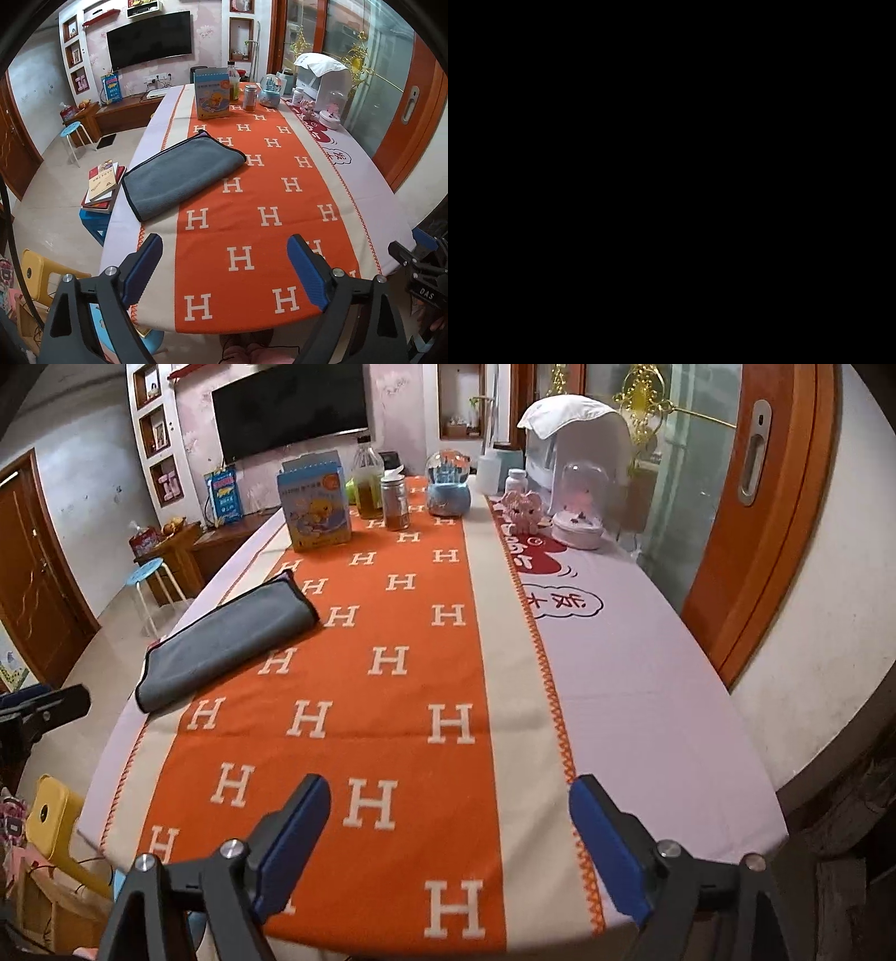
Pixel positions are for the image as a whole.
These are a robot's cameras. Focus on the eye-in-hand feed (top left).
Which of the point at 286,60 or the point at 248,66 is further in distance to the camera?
the point at 248,66

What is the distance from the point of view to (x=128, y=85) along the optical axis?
1.837m

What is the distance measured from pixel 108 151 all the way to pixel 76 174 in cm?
50.8

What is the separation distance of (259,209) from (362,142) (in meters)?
0.780

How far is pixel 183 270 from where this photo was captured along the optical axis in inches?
11.02

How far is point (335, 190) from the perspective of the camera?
39.8 cm

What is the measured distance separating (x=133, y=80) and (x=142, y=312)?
259.2 cm

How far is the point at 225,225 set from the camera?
0.339 m

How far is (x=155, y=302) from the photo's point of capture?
0.776 ft

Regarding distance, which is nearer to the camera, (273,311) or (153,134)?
(273,311)

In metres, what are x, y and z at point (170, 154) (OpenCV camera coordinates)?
(-0.149, -0.101, 0.465)

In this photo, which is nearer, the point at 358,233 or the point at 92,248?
the point at 358,233

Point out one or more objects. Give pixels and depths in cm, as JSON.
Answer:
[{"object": "snow globe", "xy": [270, 91], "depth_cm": 64.9}, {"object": "blue box", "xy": [211, 93], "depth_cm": 53.7}, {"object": "bottle", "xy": [234, 82], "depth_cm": 62.9}, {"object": "white appliance", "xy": [322, 81], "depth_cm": 56.2}, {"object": "jar", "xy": [249, 97], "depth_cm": 60.6}, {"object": "orange H-patterned runner", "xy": [251, 196], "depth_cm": 38.7}]

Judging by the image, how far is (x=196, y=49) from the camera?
1630 mm

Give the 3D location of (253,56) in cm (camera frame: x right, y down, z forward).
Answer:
(38.0, -167.2, 165.6)

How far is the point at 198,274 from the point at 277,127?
1.807 ft

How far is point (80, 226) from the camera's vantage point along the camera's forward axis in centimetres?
111.8

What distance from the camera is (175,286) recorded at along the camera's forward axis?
0.260 metres
